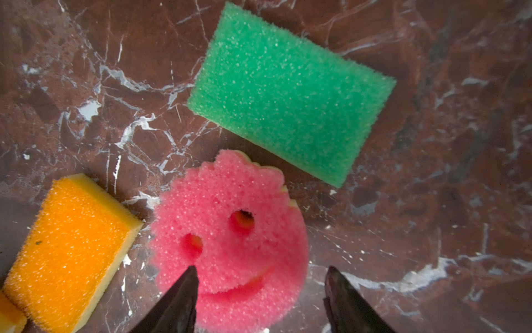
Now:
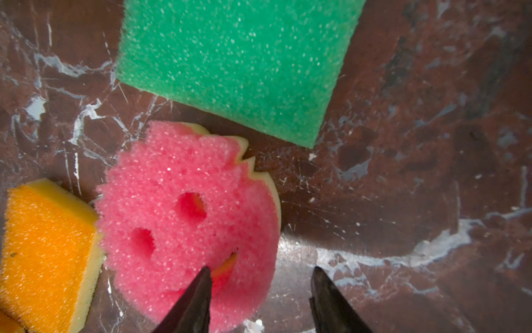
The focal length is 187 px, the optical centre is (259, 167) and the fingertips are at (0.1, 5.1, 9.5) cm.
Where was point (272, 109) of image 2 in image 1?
[313, 154]
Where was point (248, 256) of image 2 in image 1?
[285, 269]
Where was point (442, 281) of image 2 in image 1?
[423, 306]
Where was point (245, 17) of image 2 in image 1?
[302, 83]
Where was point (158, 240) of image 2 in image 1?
[207, 247]
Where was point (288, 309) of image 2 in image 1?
[295, 321]
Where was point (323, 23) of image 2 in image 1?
[359, 101]
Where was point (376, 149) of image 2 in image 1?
[382, 194]
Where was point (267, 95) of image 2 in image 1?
[310, 143]
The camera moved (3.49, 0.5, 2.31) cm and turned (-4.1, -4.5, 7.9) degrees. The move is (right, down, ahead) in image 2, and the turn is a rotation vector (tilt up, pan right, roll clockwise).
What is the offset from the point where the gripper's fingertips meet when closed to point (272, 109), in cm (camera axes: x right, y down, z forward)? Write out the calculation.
Same point in image 1: (313, 154)
Lens distortion: small
Without the rotation = (313, 154) rotated by (4.1, 4.5, -7.9) degrees = (327, 131)
Shift in x = 327 - 272 = 55 px
Pixels from centre = 327 - 259 = 68 px
Depth = (focal length × move right - pixels from centre × move ahead) / shift = (187 × 3.49 - 68 × 2.31) / 55 = (652.63 - 157.08) / 55 = 495.55 / 55 = 9.0 cm
Right of the camera ≈ 0.6 cm
Down from the camera ≈ -2.6 cm
Offset = (right, down, depth) - fingertips = (0.6, -2.6, 9.0) - (0.1, 5.1, 9.5) = (0.5, -7.7, -0.5) cm
Is that point where the fingertips would close? no
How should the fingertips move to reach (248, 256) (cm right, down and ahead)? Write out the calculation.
Same point in image 1: (285, 269)
Lens distortion: small
Without the rotation = (285, 269) rotated by (4.1, 4.5, -7.9) degrees = (312, 248)
Shift in x = 312 - 248 = 64 px
Pixels from centre = 312 - 259 = 53 px
Depth = (focal length × move right - pixels from centre × move ahead) / shift = (187 × 3.49 - 53 × 2.31) / 64 = (652.63 - 122.43) / 64 = 530.2 / 64 = 8.3 cm
Right of the camera ≈ -0.5 cm
Down from the camera ≈ 3.7 cm
Offset = (right, down, depth) - fingertips = (-0.5, 3.7, 8.3) - (0.1, 5.1, 9.5) = (-0.6, -1.4, -1.2) cm
Is that point where the fingertips would close? maybe
